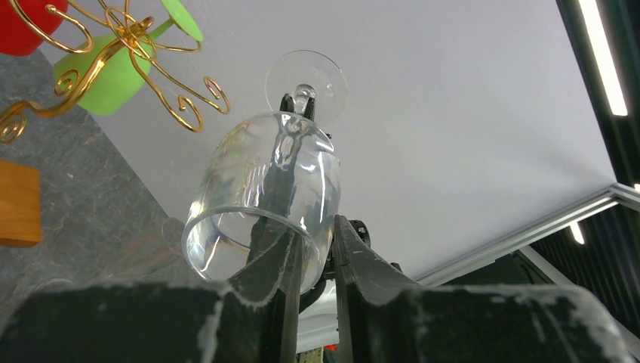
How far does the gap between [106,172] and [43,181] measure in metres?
0.130

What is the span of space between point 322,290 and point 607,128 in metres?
2.856

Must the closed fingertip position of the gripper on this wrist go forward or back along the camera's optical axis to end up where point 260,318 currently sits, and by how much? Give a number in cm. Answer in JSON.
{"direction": "back", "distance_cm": 10.6}

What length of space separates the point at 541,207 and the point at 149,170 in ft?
3.003

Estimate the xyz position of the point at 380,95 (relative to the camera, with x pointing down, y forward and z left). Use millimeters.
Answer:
(-185, 695, -117)

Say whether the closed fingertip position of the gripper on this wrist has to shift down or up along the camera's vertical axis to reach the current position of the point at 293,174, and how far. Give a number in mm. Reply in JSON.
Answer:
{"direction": "up", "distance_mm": 22}

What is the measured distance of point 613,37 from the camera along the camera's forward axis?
6.523 feet

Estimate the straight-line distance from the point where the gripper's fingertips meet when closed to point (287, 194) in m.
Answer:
0.024

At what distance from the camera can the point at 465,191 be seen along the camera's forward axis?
2.491 feet

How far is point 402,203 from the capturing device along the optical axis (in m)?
0.772

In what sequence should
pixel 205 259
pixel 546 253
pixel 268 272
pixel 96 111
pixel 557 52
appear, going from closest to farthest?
pixel 268 272, pixel 205 259, pixel 96 111, pixel 557 52, pixel 546 253

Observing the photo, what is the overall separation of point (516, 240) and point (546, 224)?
76 millimetres

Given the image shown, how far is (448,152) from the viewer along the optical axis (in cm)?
73.1

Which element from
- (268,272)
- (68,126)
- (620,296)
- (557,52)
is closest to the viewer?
(268,272)

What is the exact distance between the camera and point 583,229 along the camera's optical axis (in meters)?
3.418

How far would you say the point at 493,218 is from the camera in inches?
30.67

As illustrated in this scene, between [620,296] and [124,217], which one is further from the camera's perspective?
[620,296]

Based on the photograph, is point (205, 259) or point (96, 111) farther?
point (96, 111)

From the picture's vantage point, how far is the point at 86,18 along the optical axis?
0.660m

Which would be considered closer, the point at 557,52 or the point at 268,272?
the point at 268,272

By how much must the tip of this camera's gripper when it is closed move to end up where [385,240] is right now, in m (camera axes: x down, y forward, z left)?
(0.125, 0.656, -0.150)

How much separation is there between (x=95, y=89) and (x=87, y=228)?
0.262 m

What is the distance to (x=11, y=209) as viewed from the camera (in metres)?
0.429

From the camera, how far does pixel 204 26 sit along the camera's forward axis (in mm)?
662

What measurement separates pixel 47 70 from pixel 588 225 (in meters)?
4.274

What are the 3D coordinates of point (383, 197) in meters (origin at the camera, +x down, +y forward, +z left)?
(0.034, 0.768, -0.136)

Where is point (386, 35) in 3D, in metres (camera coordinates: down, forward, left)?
(-0.297, 0.658, -0.123)
